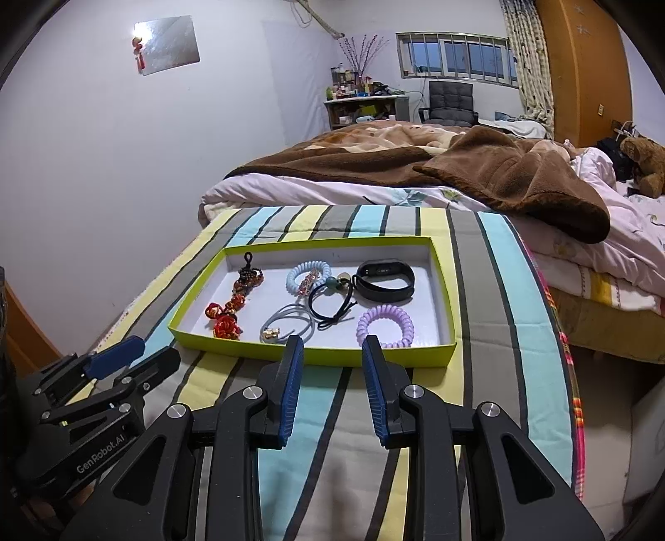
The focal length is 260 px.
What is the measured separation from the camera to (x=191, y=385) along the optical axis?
21.1cm

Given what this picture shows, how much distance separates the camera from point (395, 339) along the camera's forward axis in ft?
0.725

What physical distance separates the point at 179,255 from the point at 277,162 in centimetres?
50.8

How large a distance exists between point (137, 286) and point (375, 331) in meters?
1.377

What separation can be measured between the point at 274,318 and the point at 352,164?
2.027 ft

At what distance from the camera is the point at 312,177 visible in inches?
27.98

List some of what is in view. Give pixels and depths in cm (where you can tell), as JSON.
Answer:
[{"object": "gold charm", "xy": [286, 324], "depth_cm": 25.5}, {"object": "purple coil hair tie", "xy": [385, 325]}, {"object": "black wristband", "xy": [385, 280]}, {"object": "light blue coil tie", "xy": [306, 276]}, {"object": "shallow lime-green tray", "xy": [316, 356], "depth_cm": 20.2}]

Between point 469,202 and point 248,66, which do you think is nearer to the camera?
point 469,202

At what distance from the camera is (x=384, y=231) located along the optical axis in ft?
1.183

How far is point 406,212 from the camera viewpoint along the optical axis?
39.6 centimetres

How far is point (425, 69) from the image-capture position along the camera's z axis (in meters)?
1.778

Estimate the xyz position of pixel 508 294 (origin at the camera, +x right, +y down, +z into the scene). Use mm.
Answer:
(196, 16, 232)

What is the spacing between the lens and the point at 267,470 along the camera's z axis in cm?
14.7

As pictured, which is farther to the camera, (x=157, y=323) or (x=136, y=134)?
(x=136, y=134)

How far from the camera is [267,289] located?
301 mm

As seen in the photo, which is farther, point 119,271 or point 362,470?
point 119,271

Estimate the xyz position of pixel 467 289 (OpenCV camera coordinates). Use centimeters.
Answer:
(15.0, 1.1, 25.3)

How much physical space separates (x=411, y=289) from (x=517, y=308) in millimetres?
121
